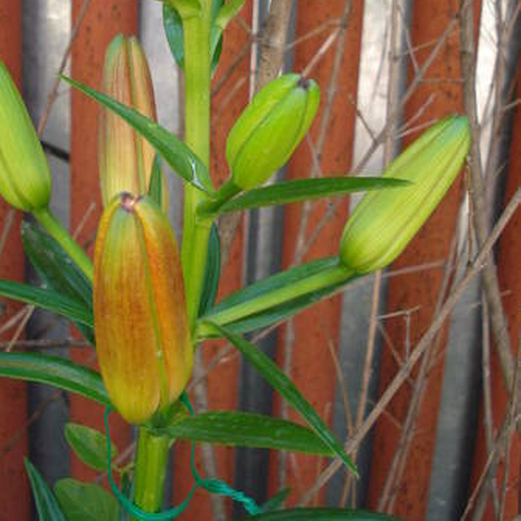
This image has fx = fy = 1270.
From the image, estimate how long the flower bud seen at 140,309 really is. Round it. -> 8 cm
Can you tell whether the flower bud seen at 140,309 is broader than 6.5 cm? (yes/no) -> No
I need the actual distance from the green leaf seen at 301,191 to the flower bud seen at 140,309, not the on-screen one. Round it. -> 7 cm
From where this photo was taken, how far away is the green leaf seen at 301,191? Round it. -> 45 cm
